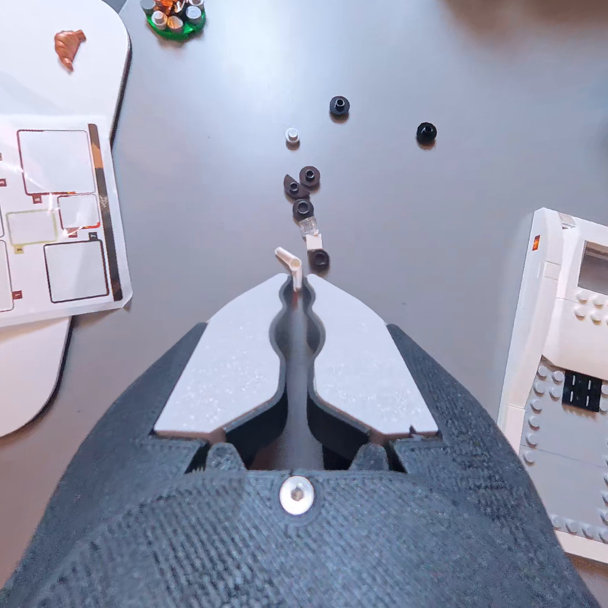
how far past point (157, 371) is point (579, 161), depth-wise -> 0.087 m.
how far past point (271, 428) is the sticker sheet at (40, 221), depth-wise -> 0.057 m.
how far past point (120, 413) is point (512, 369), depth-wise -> 0.080 m.
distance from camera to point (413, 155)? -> 0.158 m.
